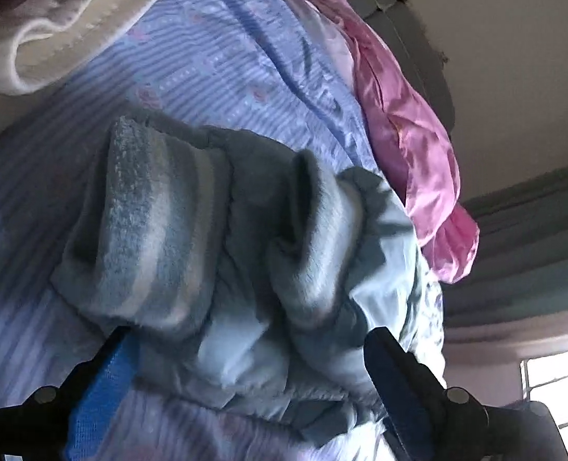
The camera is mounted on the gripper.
Q1. Where in the image do you see the striped blue bed sheet, and how far from the camera (in inches)?
A1. [10, 339], 3 inches

